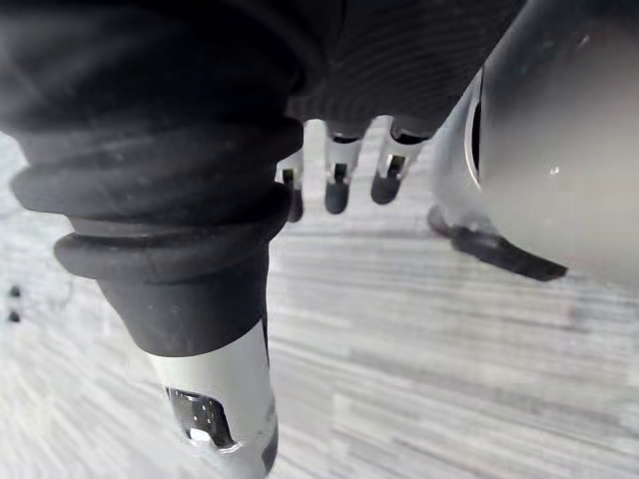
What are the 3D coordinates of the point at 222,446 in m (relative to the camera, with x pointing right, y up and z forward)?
(-0.022, -0.048, 0.073)

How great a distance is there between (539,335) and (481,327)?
0.272ft

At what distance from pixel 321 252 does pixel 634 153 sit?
2.119 ft

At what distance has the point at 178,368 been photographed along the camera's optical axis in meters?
0.066

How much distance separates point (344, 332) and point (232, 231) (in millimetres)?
661

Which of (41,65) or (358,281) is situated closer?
(41,65)

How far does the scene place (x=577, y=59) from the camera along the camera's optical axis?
0.267 feet

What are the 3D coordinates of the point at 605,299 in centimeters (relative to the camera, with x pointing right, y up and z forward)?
(43.7, -7.3, 44.5)

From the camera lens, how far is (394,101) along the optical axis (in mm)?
94

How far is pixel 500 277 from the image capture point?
1.704 ft

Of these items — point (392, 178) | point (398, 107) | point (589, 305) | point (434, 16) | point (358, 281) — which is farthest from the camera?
point (358, 281)

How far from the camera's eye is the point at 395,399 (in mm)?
621

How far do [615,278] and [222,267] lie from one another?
0.423 feet

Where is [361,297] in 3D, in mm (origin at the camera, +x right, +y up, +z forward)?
(109, -103, 662)

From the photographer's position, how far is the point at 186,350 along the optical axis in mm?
65

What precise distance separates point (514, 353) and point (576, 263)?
0.494 metres

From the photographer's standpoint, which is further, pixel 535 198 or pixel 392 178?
pixel 392 178

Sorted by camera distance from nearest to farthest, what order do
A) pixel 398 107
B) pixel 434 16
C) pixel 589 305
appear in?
pixel 434 16 → pixel 398 107 → pixel 589 305

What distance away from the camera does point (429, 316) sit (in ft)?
1.915

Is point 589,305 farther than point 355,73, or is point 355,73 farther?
point 589,305

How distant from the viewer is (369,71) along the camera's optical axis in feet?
0.261

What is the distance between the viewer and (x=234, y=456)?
0.077 meters

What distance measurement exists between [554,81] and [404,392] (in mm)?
632
